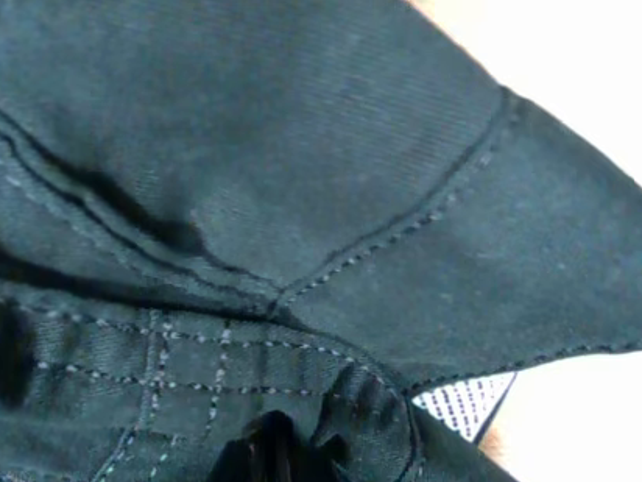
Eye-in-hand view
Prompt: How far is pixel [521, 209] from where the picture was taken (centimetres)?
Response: about 9.0 centimetres

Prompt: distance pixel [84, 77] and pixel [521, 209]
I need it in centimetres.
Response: about 7.7 centimetres

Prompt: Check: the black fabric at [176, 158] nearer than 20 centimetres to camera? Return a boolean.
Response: true

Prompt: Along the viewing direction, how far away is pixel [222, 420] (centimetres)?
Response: about 9.8 centimetres

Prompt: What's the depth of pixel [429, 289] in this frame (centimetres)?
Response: about 9.8 centimetres

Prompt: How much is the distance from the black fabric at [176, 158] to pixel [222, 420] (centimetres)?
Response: about 5.2 centimetres

